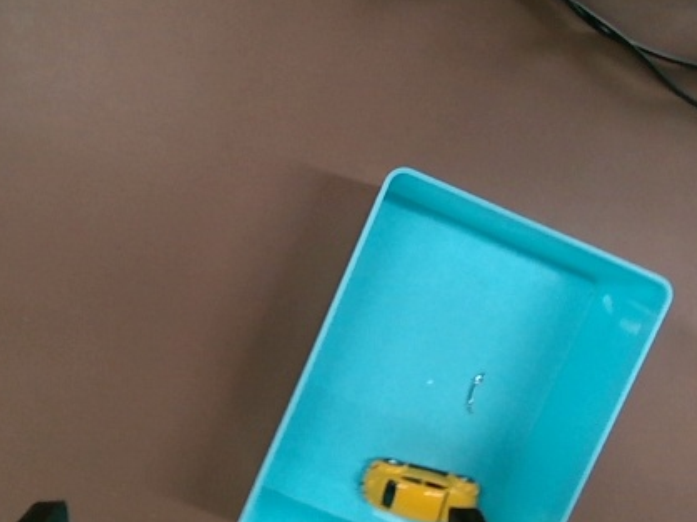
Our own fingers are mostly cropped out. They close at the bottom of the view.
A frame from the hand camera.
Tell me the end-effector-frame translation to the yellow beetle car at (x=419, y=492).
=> Right by 11.5 cm, down by 17.0 cm, forward by 39.0 cm
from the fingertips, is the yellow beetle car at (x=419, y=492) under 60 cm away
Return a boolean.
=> True
